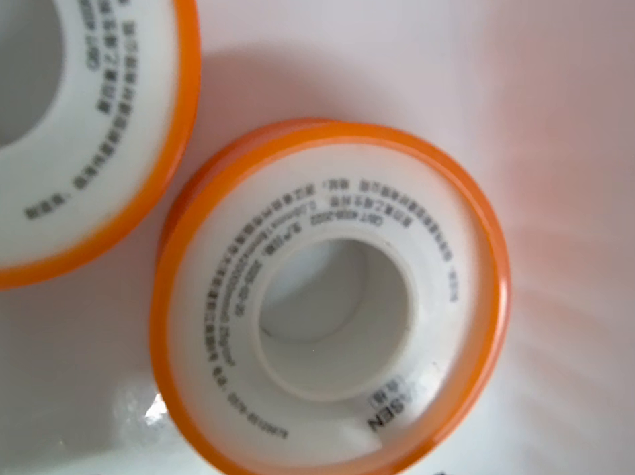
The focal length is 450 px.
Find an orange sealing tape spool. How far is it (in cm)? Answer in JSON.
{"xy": [390, 253], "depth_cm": 8.2}
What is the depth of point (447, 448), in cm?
13.0
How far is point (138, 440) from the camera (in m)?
0.110
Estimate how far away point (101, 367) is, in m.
0.104
